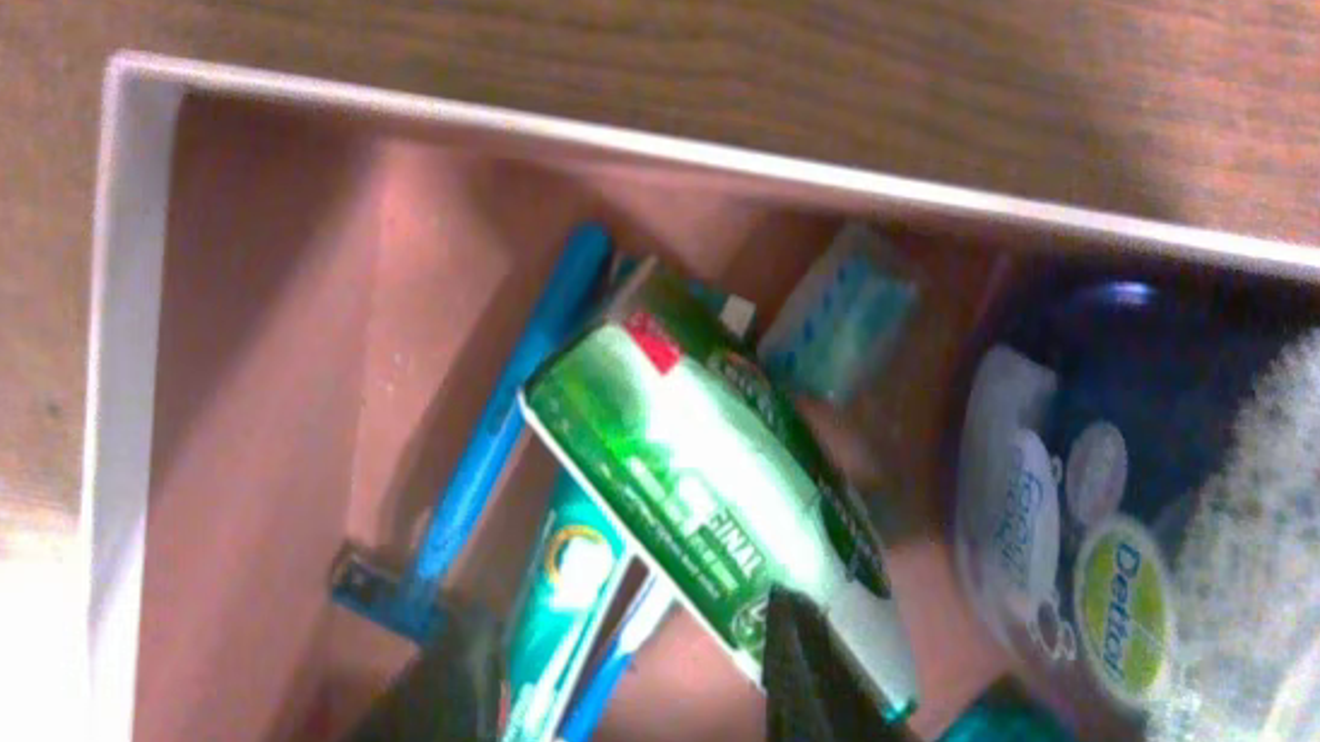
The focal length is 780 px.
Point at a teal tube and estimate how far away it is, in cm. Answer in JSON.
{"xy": [579, 564], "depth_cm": 18.4}
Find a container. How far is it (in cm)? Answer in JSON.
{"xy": [331, 218], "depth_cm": 16.8}
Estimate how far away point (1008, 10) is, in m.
0.168
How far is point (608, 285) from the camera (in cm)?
18.6
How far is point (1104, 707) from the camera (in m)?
0.105
